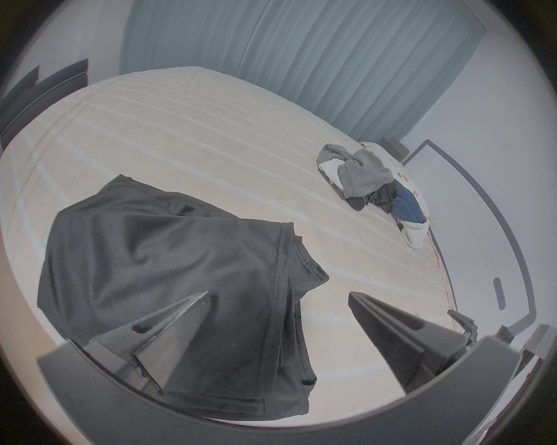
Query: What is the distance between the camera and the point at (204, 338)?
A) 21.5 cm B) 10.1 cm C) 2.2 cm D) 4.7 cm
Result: B
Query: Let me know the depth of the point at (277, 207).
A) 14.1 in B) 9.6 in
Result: B
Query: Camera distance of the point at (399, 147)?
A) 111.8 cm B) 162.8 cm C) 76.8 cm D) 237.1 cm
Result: A
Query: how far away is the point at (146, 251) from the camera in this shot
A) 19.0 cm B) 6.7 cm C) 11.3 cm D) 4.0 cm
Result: C
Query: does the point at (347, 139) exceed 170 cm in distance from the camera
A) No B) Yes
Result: A
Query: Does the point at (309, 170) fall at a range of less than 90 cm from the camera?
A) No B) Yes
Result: B
